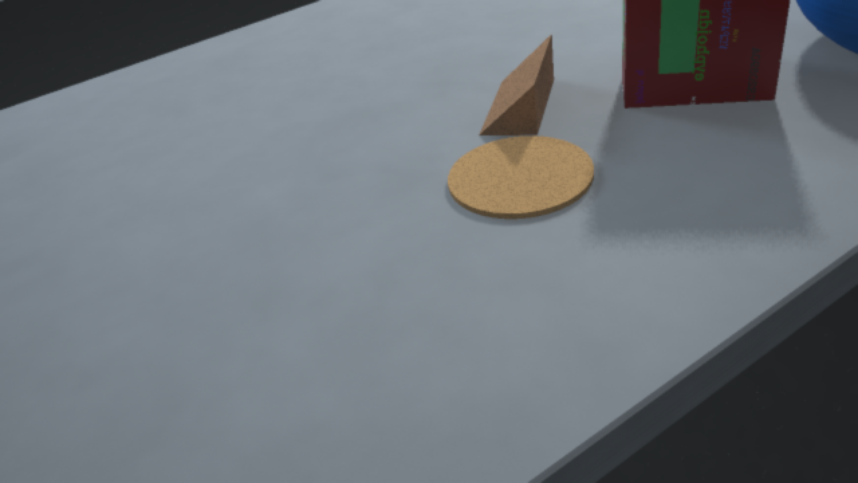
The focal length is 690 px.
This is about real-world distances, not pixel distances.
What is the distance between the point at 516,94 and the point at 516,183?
3.2 inches

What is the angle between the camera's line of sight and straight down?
54°

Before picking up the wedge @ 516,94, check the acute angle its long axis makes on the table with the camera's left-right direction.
74°

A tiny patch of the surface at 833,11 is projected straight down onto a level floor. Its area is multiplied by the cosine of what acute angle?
76°

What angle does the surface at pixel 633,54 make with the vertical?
0°

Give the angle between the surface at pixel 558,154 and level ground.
0°

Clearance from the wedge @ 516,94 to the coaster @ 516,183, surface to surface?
0.3 inches

